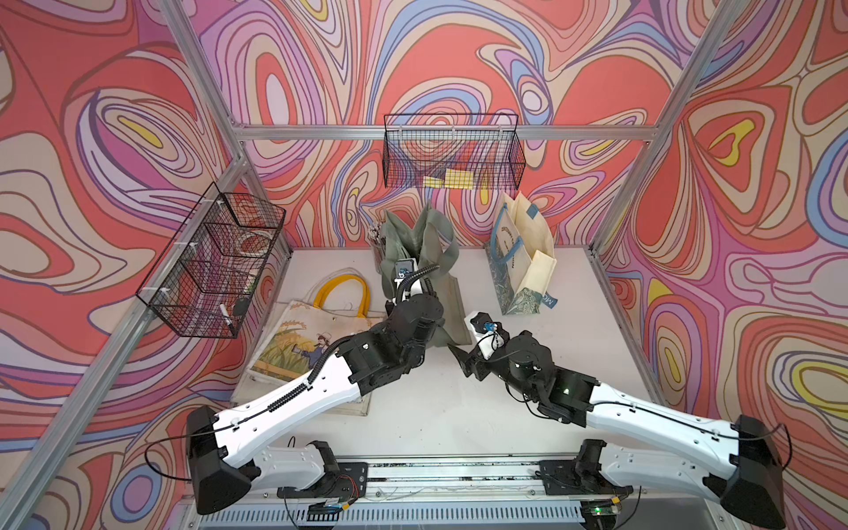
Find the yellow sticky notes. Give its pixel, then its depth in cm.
(452, 178), 93.4 cm
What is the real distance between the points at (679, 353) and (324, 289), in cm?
105.2
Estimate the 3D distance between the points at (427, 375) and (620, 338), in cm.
60.5
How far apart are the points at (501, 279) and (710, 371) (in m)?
0.580
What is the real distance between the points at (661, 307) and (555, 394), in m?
0.599
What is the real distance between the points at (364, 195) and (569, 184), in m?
0.682
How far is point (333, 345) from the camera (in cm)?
49.2
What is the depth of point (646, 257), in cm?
99.0
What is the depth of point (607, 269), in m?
1.215
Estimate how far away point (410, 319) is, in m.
0.465
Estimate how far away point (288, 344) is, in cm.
93.5
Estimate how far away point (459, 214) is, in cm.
116.3
